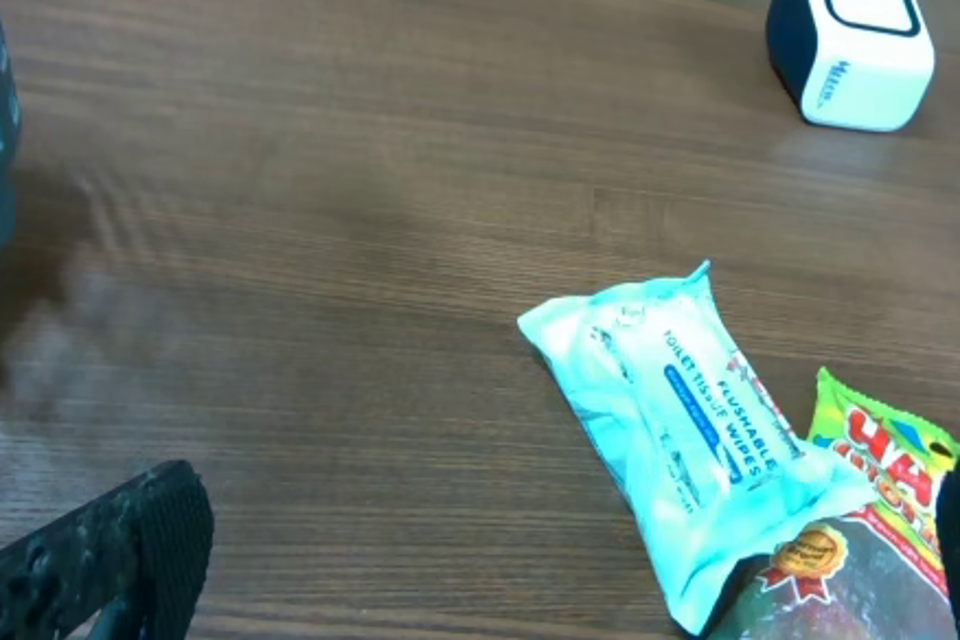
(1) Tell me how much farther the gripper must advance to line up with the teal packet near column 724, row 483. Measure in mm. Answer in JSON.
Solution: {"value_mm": 95}
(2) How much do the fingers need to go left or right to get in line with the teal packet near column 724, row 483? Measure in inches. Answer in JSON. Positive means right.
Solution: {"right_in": 1.8}
